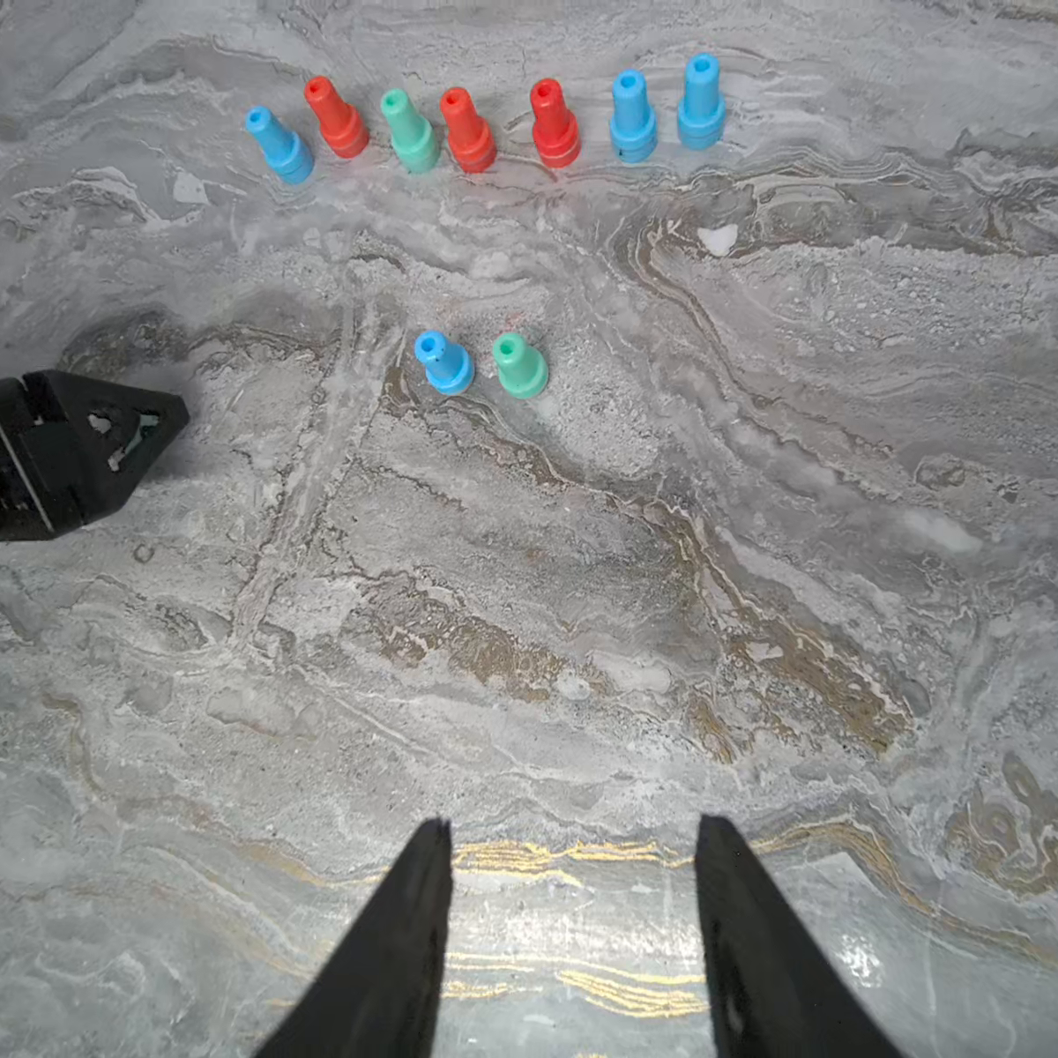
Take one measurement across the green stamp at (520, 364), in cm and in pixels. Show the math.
Real size: about 3.4 cm
Edge pixels: (509, 331), (531, 397)
Size in the image = sqrt((531 - 509)^2 + (397 - 331)^2) = 70 px
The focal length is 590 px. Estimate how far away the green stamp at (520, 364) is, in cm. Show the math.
Depth = focal length * real size / size in the image = 590 * 3.4 / 70 = 28.7 cm
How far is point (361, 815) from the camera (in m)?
0.297
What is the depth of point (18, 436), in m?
0.266
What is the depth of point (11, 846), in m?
0.328
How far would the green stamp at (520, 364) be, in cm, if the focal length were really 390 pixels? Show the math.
Depth = focal length * real size / size in the image = 390 * 3.4 / 70 = 18.9 cm
